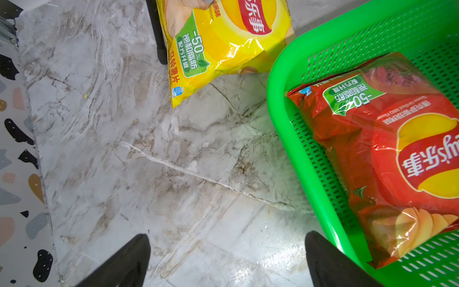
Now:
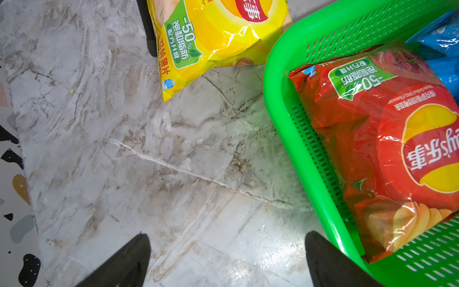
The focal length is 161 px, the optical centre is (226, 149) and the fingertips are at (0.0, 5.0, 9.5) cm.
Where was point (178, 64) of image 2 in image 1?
[187, 73]
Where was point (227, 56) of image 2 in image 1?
[233, 65]
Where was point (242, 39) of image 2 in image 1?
[247, 50]
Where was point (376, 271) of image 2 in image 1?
[379, 274]
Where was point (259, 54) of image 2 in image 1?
[263, 63]
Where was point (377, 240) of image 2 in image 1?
[381, 245]
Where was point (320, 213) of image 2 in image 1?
[319, 215]
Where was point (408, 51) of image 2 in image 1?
[402, 64]
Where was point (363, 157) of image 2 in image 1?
[360, 166]
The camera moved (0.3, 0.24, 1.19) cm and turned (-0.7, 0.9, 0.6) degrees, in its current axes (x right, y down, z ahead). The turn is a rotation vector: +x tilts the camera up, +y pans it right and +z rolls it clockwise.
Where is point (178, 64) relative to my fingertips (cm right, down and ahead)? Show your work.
In image 1: (187, 73)
Lens distortion: small
Without the rotation = (187, 73) rotated by (0.7, -0.9, -0.6) degrees = (183, 71)
Parallax in y = 71 - 64 = 7 px, too small to triangulate
Depth ~ 19.1 cm
Right of the camera ~ -5.8 cm
Down from the camera ~ -9.4 cm
From the fingertips = (right, down, depth) - fingertips = (-5.8, -9.4, 19.1) - (0.0, 5.0, 9.5) = (-5.8, -14.4, 9.6) cm
Is that point where the fingertips would close? no
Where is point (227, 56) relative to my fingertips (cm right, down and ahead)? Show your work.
In image 1: (233, 65)
Lens distortion: small
Without the rotation = (233, 65) rotated by (0.7, -0.9, -0.6) degrees = (230, 62)
Parallax in y = 62 - 56 = 6 px, too small to triangulate
Depth ~ 19.4 cm
Right of the camera ~ 0.1 cm
Down from the camera ~ -10.5 cm
From the fingertips = (right, down, depth) - fingertips = (0.1, -10.5, 19.4) - (0.0, 5.0, 9.5) = (0.1, -15.5, 9.9) cm
Is that point where the fingertips would close? no
